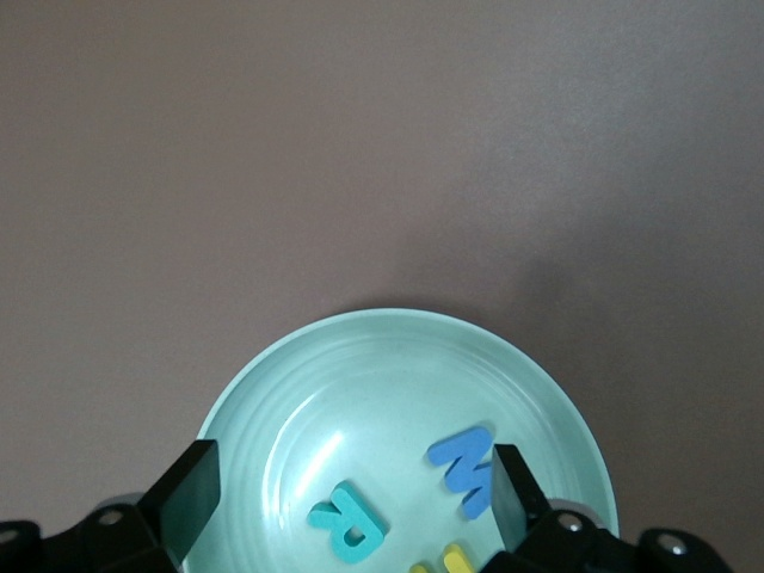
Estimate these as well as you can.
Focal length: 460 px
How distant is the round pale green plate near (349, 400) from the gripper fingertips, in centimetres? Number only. 7.5
